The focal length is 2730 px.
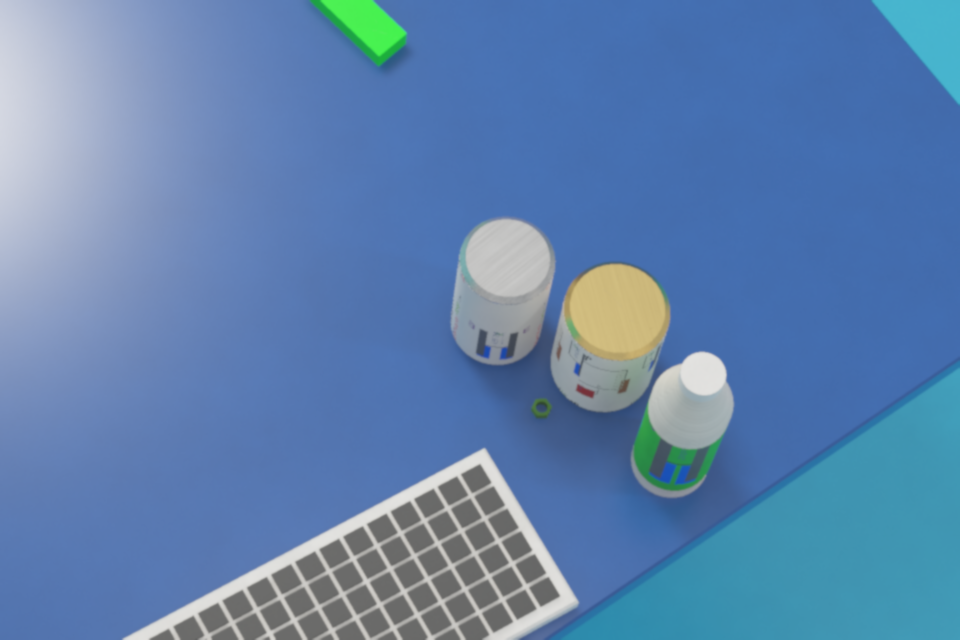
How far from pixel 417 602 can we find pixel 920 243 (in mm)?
473

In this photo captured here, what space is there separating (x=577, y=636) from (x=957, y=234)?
749 mm

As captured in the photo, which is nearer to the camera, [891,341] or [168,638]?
[168,638]

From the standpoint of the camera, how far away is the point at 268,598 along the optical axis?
6.161 feet

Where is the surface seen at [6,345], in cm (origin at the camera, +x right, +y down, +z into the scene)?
(-34.0, 1.8, 195.4)

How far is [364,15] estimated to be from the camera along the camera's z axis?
2055mm

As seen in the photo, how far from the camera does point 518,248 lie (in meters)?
1.875

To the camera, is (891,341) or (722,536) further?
(722,536)

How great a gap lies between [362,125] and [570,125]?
15.6cm

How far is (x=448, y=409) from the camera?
1957 mm

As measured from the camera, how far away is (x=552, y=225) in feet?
6.619

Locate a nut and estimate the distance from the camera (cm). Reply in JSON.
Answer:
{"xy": [545, 404], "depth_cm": 195.9}

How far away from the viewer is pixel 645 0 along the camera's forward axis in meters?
2.095

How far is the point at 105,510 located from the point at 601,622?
83.5 cm

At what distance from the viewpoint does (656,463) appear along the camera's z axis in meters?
1.892

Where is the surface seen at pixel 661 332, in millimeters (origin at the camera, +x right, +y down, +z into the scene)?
(125, 9, 1873)

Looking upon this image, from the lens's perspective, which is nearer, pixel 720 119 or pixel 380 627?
pixel 380 627

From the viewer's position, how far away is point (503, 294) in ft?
6.106
